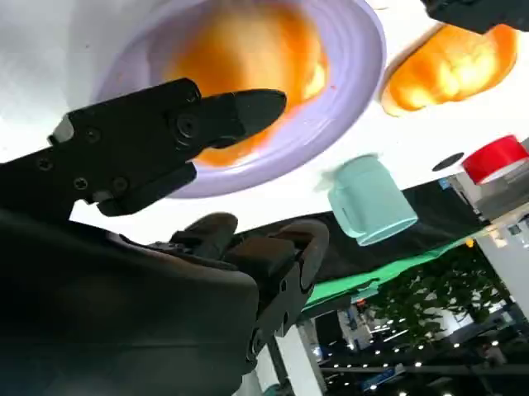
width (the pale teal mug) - 8.7 cm
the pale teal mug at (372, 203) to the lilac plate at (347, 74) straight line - 18.6 cm
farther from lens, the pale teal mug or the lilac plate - The pale teal mug
